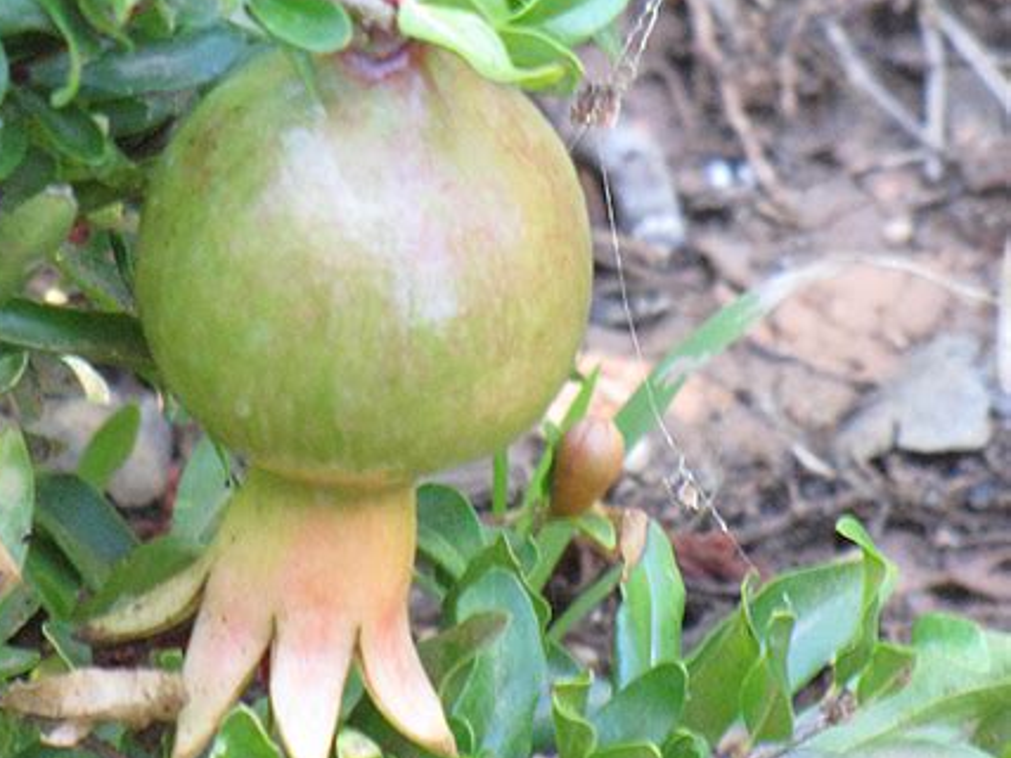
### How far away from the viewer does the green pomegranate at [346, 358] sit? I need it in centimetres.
~33.6 cm

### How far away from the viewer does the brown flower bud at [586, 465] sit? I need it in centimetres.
~41.6 cm

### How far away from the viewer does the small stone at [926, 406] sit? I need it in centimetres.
~60.4 cm

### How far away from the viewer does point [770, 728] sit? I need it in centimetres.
~39.0 cm

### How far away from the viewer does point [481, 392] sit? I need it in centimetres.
~34.2 cm

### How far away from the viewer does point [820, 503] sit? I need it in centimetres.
~57.9 cm

